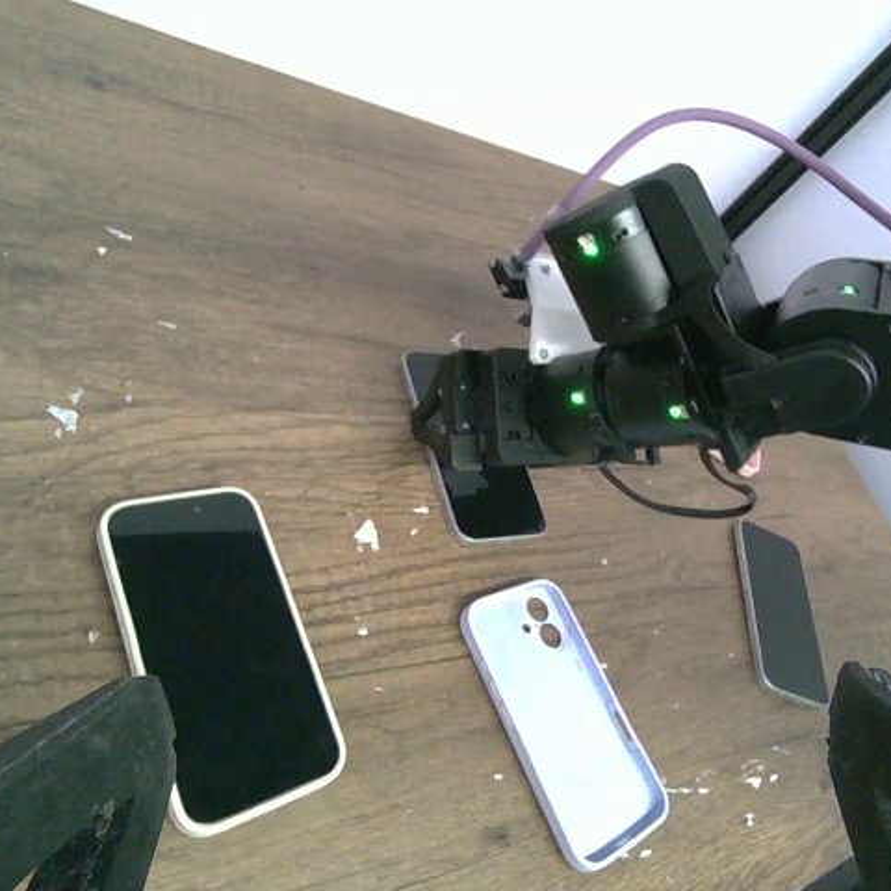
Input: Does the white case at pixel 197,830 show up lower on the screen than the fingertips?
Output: Yes.
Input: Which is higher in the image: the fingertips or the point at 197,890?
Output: The fingertips are higher in the image.
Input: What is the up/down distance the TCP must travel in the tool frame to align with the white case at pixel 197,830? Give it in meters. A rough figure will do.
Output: It's 0.18 m down.
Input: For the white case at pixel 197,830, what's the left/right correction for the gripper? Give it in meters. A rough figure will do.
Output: About 0.12 m left, I think.
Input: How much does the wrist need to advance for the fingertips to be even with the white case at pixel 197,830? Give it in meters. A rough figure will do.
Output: Roughly 0.12 m.
